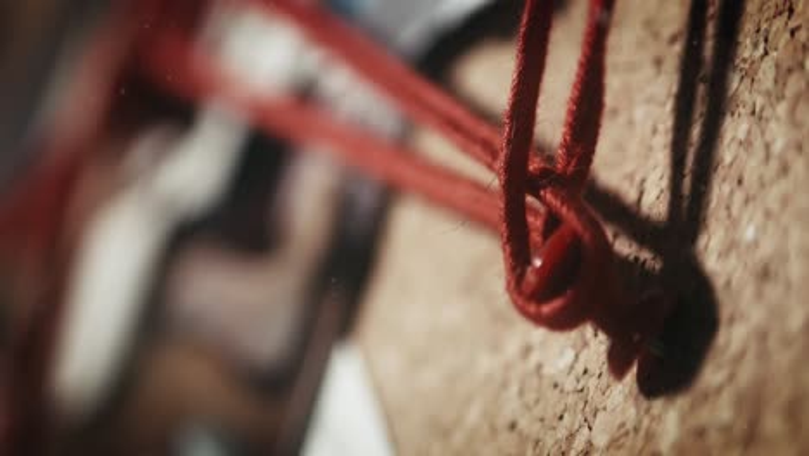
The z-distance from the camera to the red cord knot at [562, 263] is 66 millimeters.
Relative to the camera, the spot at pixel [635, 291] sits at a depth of 68 millimeters.
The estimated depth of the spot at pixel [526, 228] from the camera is 66 millimeters.
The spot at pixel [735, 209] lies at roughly 65 millimeters from the camera.
